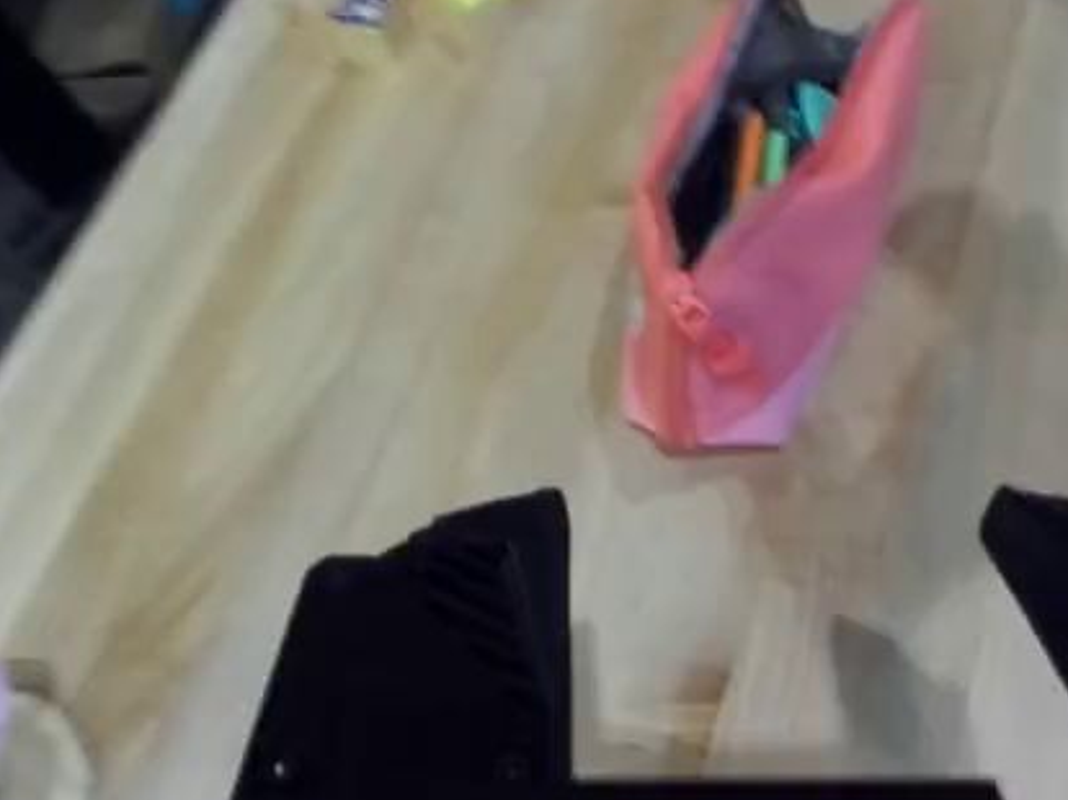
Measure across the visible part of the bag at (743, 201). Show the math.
Actual size ≈ 10.7 cm
Endpoints: (643, 170), (877, 243)
Apparent size = √((877 − 643)² + (243 − 170)²) = 245 px
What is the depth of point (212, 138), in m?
0.54
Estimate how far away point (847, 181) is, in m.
0.38
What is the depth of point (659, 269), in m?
0.37
